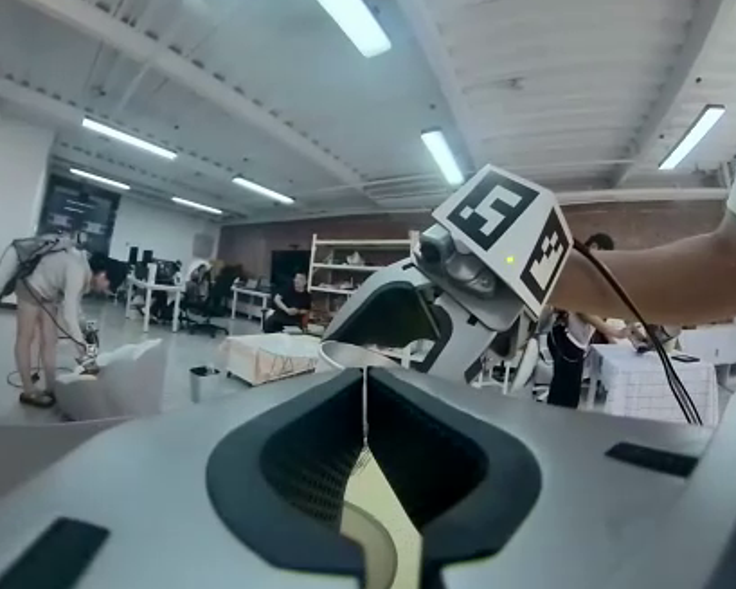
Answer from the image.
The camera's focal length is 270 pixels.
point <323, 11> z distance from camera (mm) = 1243
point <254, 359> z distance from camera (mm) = 2690
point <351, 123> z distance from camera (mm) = 2736
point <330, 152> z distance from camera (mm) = 3492
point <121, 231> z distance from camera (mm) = 3996
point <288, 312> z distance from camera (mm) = 3830
